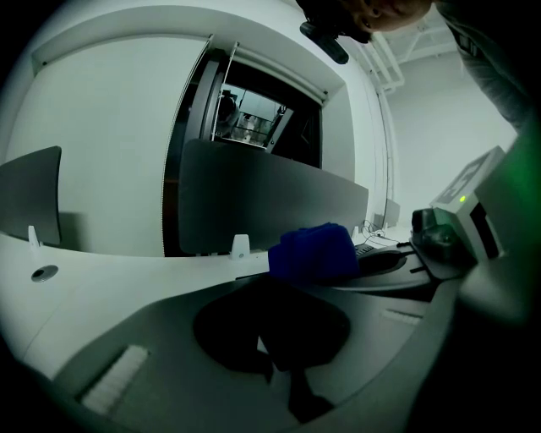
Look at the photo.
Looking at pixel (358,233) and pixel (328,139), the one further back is pixel (328,139).
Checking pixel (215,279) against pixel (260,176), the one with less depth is pixel (215,279).
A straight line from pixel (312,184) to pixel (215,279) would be 13.9 in long.
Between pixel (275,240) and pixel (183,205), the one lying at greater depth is pixel (275,240).
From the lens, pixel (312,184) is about 14.8 in away.
